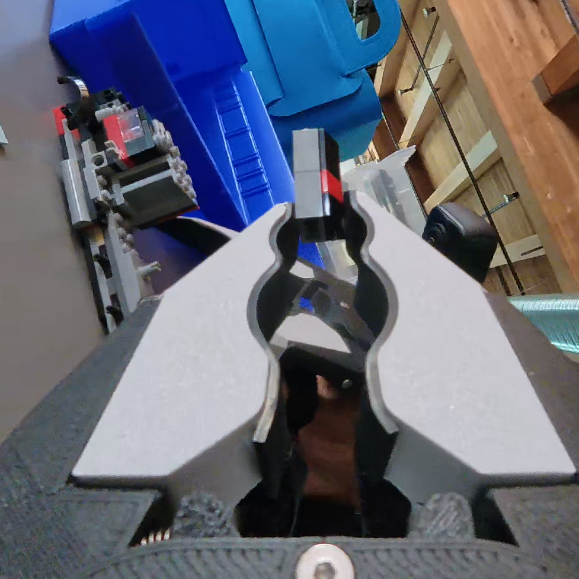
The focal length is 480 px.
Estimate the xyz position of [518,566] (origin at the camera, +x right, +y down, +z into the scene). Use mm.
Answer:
(25, 29, 52)

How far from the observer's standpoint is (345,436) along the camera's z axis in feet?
0.86

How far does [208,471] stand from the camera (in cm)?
6.9

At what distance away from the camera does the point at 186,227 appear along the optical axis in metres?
0.27

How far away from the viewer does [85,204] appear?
21.1cm

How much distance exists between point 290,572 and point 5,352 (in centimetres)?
12.5

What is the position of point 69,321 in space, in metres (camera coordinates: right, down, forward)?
(-0.081, 0.011, 0.186)

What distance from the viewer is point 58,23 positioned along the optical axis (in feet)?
0.88

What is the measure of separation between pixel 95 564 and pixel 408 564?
0.04 m

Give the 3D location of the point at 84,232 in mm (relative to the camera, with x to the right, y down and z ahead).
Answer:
(-91, -27, 219)

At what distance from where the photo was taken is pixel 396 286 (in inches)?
3.81

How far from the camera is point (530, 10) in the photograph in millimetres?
3730

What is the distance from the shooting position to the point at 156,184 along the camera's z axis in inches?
8.69

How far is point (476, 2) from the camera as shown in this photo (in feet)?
12.38
